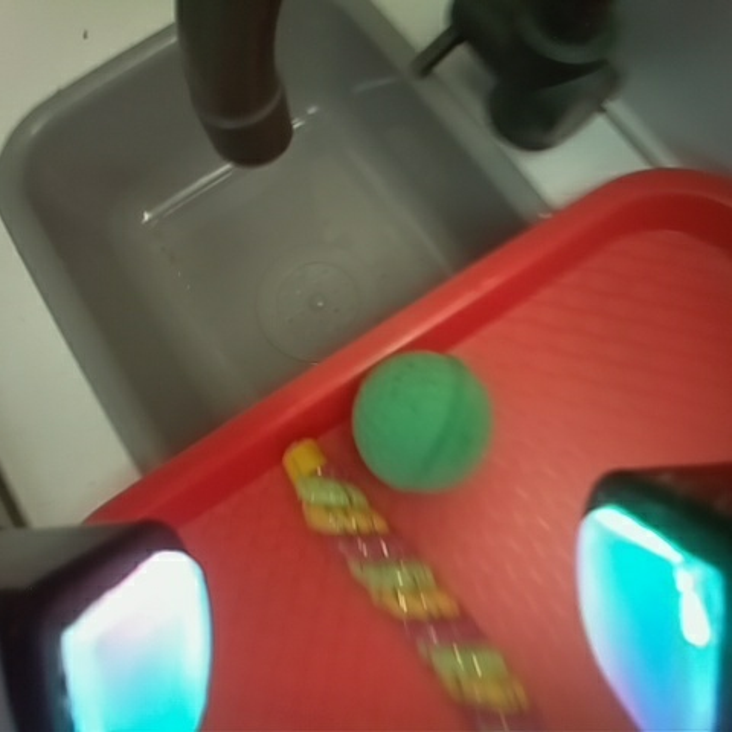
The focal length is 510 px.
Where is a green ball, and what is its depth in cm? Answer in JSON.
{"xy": [421, 421], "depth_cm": 13.5}
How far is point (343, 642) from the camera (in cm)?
15.2
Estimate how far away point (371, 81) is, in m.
0.207
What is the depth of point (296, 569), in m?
0.157
